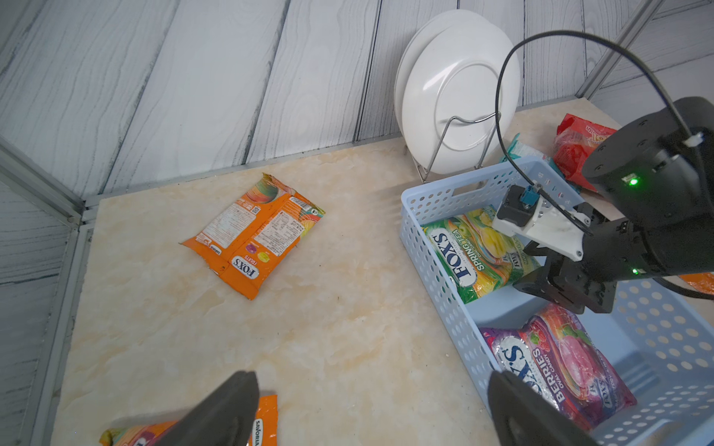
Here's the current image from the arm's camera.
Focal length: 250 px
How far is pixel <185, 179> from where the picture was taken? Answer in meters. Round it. 0.44 m.
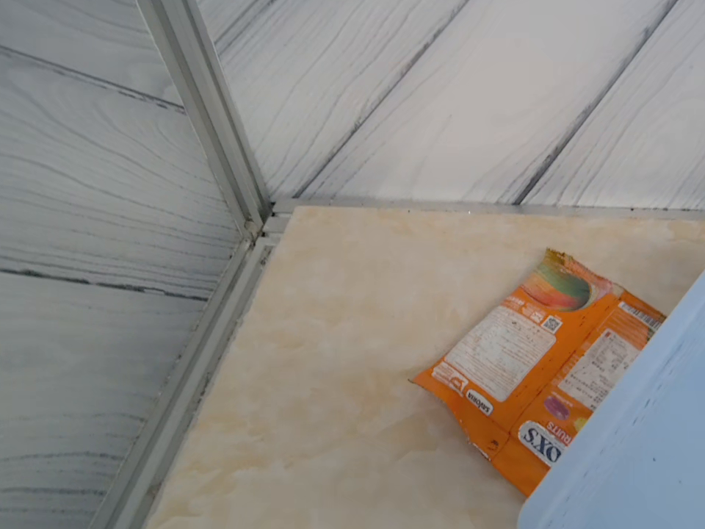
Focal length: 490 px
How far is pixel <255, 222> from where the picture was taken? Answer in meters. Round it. 0.52 m.
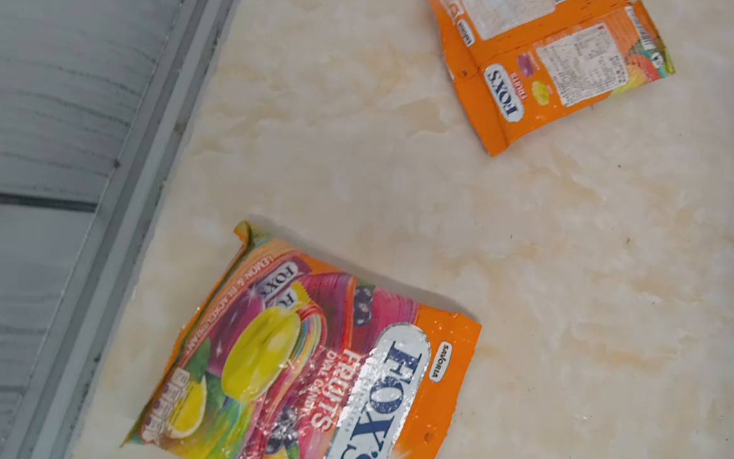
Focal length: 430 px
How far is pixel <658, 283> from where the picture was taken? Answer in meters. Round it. 0.27 m.
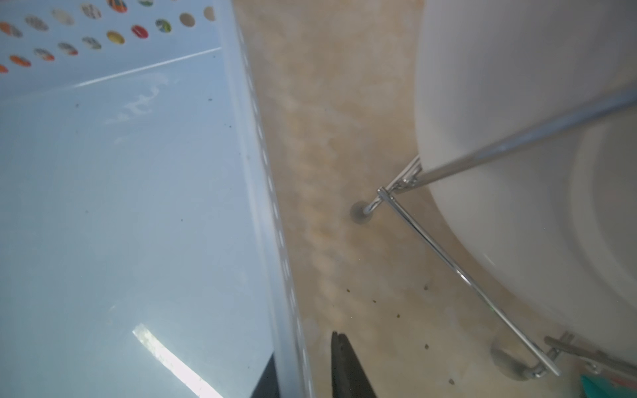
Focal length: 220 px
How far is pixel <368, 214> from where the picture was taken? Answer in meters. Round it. 0.13 m.
